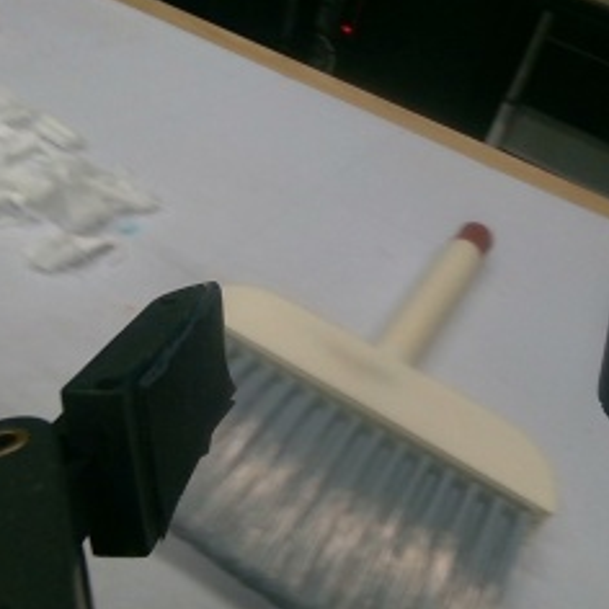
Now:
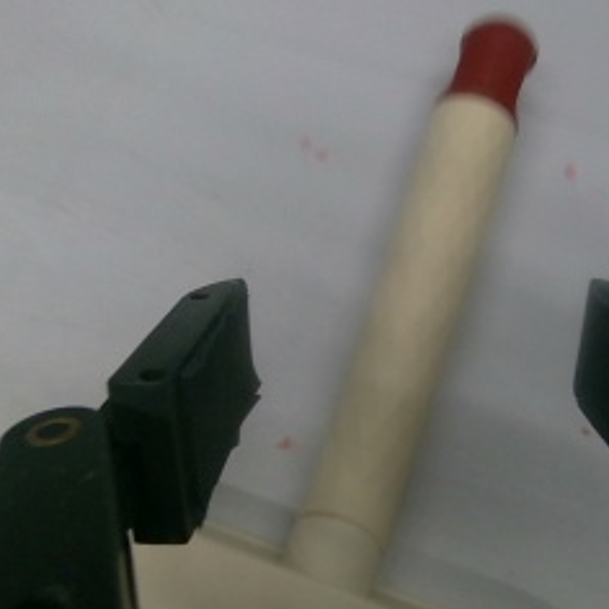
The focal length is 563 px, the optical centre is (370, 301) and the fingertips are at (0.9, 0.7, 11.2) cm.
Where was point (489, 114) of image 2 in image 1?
[473, 249]
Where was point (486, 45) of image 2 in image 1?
[474, 225]
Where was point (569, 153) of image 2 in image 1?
[502, 288]
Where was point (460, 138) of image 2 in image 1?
[459, 254]
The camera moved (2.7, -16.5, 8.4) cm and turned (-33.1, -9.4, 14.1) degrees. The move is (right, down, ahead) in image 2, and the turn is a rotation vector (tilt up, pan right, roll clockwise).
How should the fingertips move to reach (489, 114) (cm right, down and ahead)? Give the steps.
Same point in image 1: (473, 249)
Lens distortion: small
Without the rotation = (473, 249) rotated by (33.1, 9.4, -14.1) degrees = (549, -207)
Shift in y = -207 - 114 = -321 px
Pixels from centre = -207 - 301 = -508 px
Depth = (focal length * move down - pixels from centre * move ahead) / shift = (563 * (-16.5) - (-508) * 8.4) / (-321) = (-9289.5 - (-4267.2)) / (-321) = -5022.3 / (-321) = 15.6 cm
Right of the camera = (x - centre x) * depth / focal length = (489 - 370) * 15.6 / 563 = 3.3 cm
Down from the camera = (y - centre y) * depth / focal length = (114 - 301) * 15.6 / 563 = -5.2 cm
From the fingertips = (right, down, depth) - fingertips = (3.3, -5.2, 15.6) - (0.9, 0.7, 11.2) = (2.4, -5.9, 4.4) cm
Between the fingers? no
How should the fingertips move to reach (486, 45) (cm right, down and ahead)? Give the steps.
Same point in image 1: (474, 225)
Lens distortion: small
Without the rotation = (474, 225) rotated by (33.1, 9.4, -14.1) degrees = (546, -251)
Shift in y = -251 - 45 = -296 px
Pixels from centre = -251 - 301 = -552 px
Depth = (focal length * move down - pixels from centre * move ahead) / shift = (563 * (-16.5) - (-552) * 8.4) / (-296) = (-9289.5 - (-4636.8)) / (-296) = -4652.7 / (-296) = 15.7 cm
Right of the camera = (x - centre x) * depth / focal length = (486 - 370) * 15.7 / 563 = 3.2 cm
Down from the camera = (y - centre y) * depth / focal length = (45 - 301) * 15.7 / 563 = -7.1 cm
From the fingertips = (right, down, depth) - fingertips = (3.2, -7.1, 15.7) - (0.9, 0.7, 11.2) = (2.3, -7.8, 4.5) cm
Between the fingers? no
